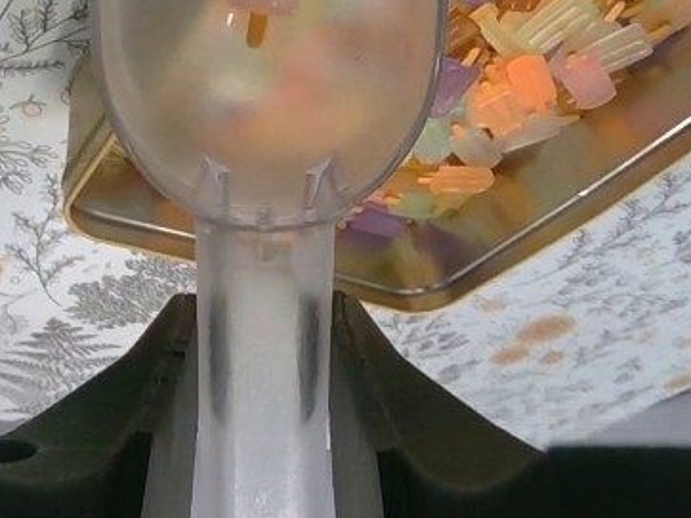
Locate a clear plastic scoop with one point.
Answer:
(273, 33)

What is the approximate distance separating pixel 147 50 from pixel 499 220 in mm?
243

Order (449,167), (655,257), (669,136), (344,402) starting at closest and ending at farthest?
1. (344,402)
2. (669,136)
3. (449,167)
4. (655,257)

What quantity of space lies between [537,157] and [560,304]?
19.5cm

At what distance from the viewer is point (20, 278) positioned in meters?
0.370

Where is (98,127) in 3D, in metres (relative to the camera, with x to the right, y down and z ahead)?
(-0.079, -0.042, 0.230)

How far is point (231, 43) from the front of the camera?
11.6cm

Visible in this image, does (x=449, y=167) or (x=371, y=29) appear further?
(x=449, y=167)

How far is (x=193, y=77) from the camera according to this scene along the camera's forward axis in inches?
4.63

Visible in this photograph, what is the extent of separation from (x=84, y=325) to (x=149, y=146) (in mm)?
327

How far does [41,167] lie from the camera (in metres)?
0.301

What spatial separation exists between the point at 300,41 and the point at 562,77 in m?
0.191

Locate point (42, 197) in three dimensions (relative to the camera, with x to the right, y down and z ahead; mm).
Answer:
(-133, -27, 319)

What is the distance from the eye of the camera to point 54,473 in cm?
6.0

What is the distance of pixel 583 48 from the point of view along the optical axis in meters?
0.277

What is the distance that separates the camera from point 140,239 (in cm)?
26.7

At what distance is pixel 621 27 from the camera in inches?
10.75

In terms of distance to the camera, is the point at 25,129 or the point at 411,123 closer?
the point at 411,123
